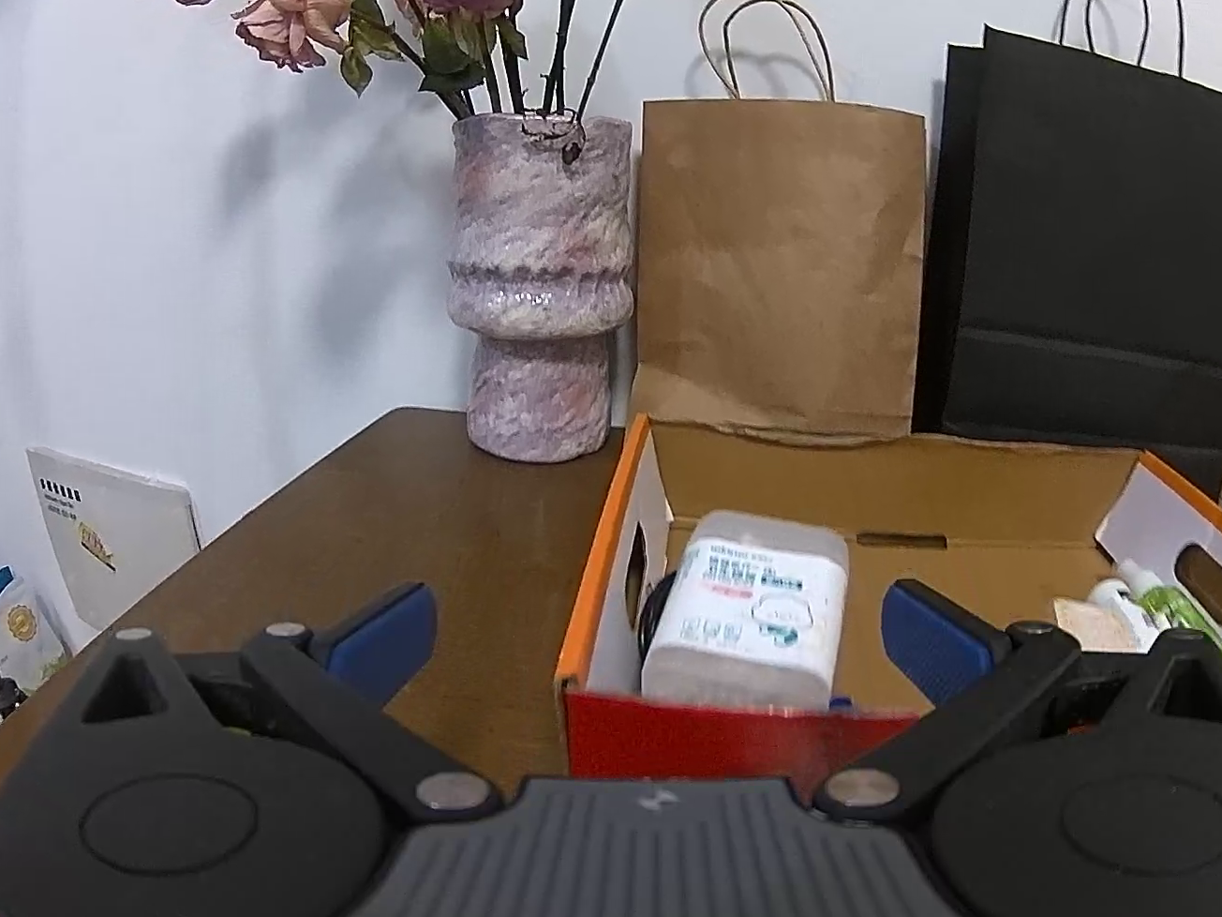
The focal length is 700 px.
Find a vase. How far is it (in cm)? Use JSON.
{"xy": [542, 247], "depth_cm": 44.2}
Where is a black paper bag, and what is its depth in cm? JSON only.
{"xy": [1104, 196], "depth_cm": 38.7}
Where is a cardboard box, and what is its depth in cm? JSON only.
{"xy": [1000, 526], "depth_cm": 41.1}
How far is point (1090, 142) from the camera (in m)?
0.379
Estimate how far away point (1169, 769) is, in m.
0.052
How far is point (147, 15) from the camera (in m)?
0.543
